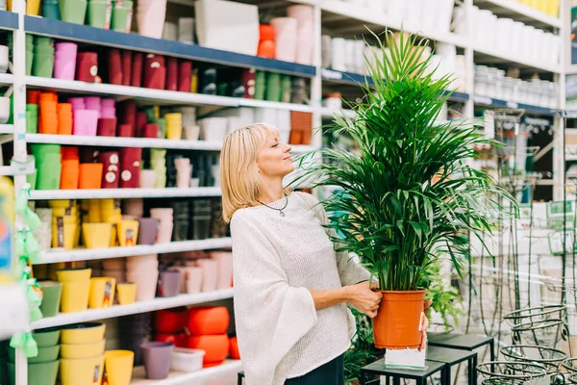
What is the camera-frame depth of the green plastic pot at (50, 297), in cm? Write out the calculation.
Edges: (49, 281), (52, 316)
Actual size across the line of sight ≈ 16.0 cm
Size in the image = √((52 - 49)² + (316 - 281)²) = 35 px
Focal length ≈ 700 px
Depth = focal length × actual size / size in the image = 700 × 16.0 / 35 = 320.0 cm
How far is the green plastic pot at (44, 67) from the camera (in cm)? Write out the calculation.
Edges: (43, 54), (43, 77)
Actual size across the line of sight ≈ 10.3 cm
Size in the image = 77 - 54 = 23 px
Depth = focal length × actual size / size in the image = 700 × 10.3 / 23 = 313.5 cm
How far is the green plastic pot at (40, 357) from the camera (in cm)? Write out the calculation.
Edges: (7, 354), (59, 353)
Actual size across the line of sight ≈ 23.4 cm
Size in the image = √((59 - 7)² + (354 - 353)²) = 52 px
Depth = focal length × actual size / size in the image = 700 × 23.4 / 52 = 315.0 cm
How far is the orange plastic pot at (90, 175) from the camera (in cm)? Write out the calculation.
Edges: (90, 162), (90, 189)
Actual size across the line of sight ≈ 12.7 cm
Size in the image = 189 - 162 = 27 px
Depth = focal length × actual size / size in the image = 700 × 12.7 / 27 = 329.3 cm
